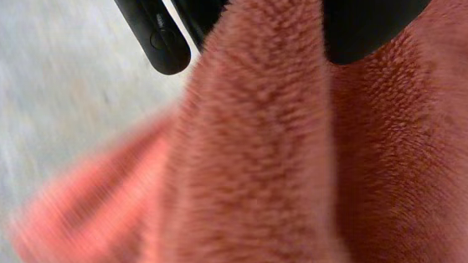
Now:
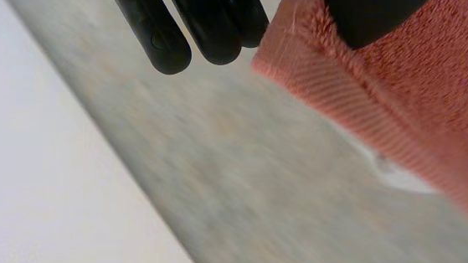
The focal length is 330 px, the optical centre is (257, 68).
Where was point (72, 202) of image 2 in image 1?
out of view
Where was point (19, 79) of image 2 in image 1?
out of view
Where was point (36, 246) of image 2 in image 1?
out of view
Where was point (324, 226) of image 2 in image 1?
out of view
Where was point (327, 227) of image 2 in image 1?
out of view
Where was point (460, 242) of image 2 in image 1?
out of view
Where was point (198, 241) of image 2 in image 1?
out of view
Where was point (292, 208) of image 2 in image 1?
out of view
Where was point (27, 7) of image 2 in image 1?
out of view
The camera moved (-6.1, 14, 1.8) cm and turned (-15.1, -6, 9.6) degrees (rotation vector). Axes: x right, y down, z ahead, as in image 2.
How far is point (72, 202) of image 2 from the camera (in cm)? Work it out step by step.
In image 1: out of view, so can't triangulate
Depth by eye ≈ 49.4 cm
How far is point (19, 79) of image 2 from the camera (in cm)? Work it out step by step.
In image 1: out of view, so can't triangulate
Depth by eye ≈ 55.6 cm
